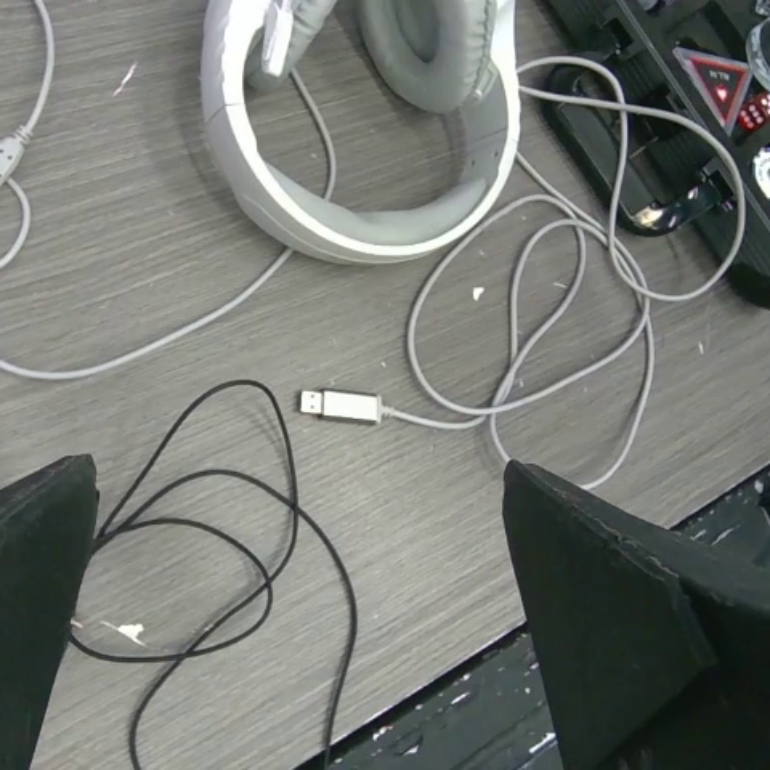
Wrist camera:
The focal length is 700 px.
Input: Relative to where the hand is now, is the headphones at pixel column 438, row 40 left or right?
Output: The answer is right.
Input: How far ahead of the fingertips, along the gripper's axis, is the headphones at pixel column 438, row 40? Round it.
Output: 31 cm in the pointing direction.
